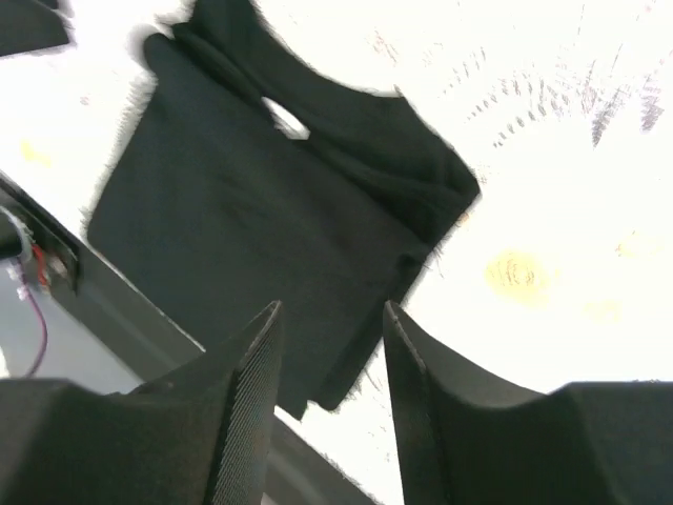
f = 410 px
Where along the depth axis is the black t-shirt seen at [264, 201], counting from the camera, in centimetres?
29.1 cm
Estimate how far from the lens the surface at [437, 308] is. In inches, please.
10.2 in
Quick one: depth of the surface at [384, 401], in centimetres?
30.3 cm
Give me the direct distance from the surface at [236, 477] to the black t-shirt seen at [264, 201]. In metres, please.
0.230 m
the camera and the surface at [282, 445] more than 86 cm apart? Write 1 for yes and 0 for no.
0
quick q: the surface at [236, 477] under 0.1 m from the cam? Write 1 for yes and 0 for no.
1
